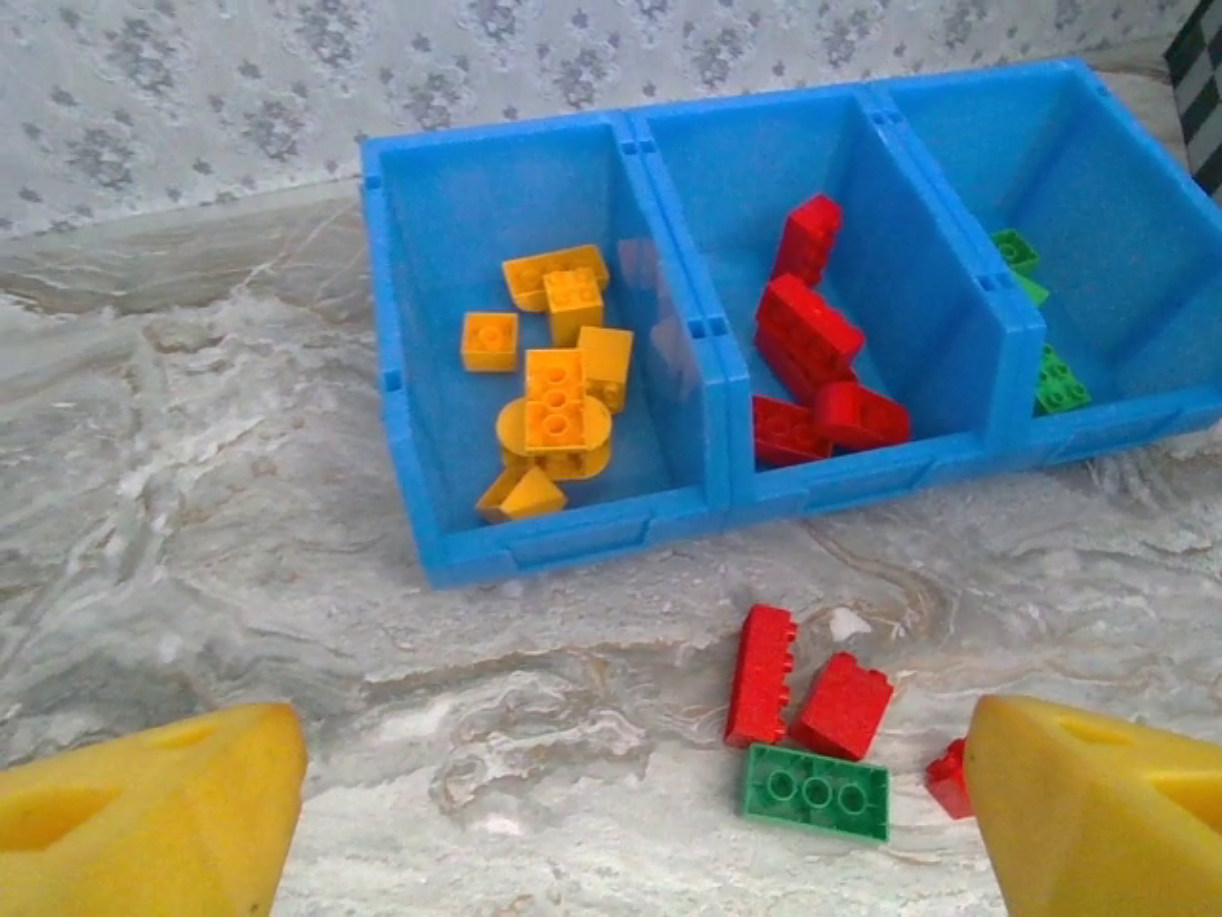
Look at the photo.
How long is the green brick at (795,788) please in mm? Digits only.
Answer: 65
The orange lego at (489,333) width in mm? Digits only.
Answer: 33
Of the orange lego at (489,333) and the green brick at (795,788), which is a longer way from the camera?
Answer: orange lego
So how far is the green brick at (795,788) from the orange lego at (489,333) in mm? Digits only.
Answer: 305
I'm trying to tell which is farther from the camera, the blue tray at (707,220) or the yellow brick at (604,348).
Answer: blue tray
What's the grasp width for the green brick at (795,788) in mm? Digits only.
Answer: 31
